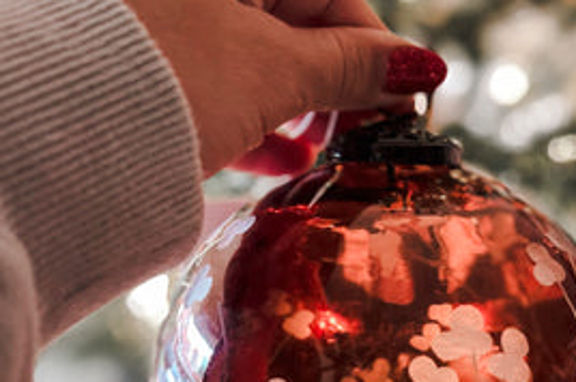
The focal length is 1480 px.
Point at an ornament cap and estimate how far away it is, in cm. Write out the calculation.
Position in the image: (396, 144)
Edges: (332, 142), (461, 147)
Span in the image = √((461 − 332)² + (147 − 142)²) = 129 px
Physical span ≈ 2.8 cm
Distance from the camera = focal length × physical span ÷ span in the image = 1480 × 2.8 ÷ 129 = 32.1 cm
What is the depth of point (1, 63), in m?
0.28
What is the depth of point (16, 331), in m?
0.28
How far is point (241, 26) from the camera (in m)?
0.31
